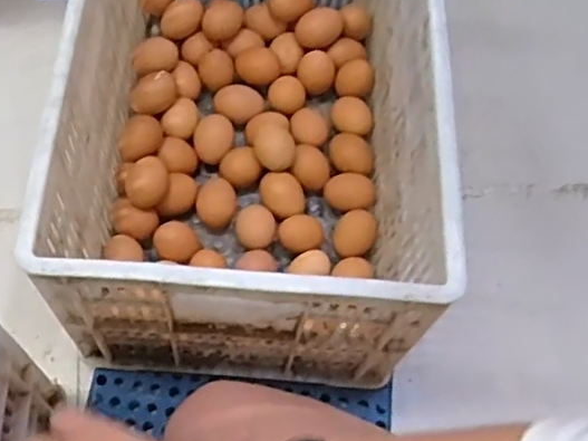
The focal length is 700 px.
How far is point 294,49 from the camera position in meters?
0.796

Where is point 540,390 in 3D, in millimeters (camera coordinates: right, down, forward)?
(248, 172, 761)

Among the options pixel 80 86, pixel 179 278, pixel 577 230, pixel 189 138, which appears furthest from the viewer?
pixel 577 230

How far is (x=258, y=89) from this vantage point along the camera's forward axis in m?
0.788

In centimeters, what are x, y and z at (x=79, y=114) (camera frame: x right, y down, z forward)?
(-18.0, -8.9, 57.4)

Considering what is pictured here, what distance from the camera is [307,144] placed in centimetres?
74.7

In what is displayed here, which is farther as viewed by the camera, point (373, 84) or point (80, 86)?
point (373, 84)

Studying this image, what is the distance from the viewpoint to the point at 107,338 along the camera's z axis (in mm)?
633

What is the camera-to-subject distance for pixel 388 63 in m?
0.717

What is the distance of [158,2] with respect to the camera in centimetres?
79.2

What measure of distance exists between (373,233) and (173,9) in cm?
34.2

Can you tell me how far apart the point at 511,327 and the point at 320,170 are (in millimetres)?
256

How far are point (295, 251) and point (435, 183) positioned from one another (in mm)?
224

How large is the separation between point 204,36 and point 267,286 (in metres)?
0.402

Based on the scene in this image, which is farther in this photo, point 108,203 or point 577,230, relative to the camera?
point 577,230

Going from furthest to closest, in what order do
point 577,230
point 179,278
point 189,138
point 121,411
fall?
point 577,230, point 189,138, point 121,411, point 179,278

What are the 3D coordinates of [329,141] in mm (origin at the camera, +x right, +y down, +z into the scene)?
(38, -87, 773)

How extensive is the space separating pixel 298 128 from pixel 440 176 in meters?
0.267

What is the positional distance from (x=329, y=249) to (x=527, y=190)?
248mm

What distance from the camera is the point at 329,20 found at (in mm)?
790

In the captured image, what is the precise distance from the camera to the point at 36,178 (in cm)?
48.8

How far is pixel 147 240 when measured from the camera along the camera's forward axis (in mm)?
696

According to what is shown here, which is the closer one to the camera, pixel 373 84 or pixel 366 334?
pixel 366 334
